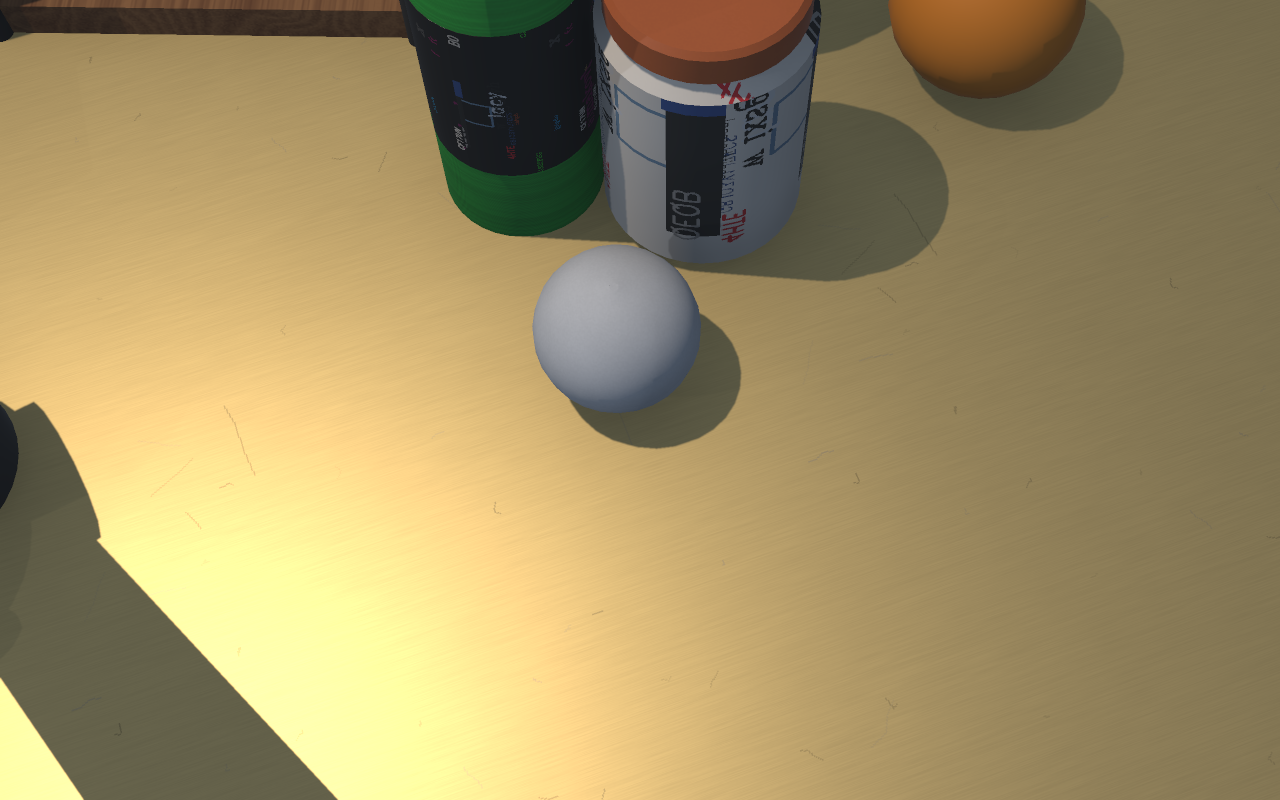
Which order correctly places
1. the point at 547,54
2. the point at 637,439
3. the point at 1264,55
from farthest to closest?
the point at 1264,55 > the point at 637,439 > the point at 547,54

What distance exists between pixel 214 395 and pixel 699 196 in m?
0.184

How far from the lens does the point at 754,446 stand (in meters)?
0.547

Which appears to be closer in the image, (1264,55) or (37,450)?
(37,450)

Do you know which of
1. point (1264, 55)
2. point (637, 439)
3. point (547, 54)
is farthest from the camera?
point (1264, 55)

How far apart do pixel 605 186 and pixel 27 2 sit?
0.241m

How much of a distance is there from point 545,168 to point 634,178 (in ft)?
0.108

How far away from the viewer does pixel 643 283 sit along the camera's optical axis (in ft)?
1.680

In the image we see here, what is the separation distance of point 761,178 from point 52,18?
295mm

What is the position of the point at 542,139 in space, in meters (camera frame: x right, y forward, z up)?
(-0.033, 0.533, 0.088)

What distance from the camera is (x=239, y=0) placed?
615 millimetres

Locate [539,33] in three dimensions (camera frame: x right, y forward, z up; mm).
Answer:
(-31, 486, 112)

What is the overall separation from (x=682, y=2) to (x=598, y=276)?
0.091m

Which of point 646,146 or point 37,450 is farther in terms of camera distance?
point 37,450

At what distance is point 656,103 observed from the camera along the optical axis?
492 millimetres

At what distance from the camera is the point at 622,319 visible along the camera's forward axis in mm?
507

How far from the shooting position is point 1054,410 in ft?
1.806

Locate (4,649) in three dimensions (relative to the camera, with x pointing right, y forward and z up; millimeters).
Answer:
(-208, 520, -82)

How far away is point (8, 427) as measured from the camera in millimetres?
542

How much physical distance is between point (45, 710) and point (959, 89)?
1.255ft

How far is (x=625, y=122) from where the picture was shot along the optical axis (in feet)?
1.686

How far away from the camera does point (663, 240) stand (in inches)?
22.18
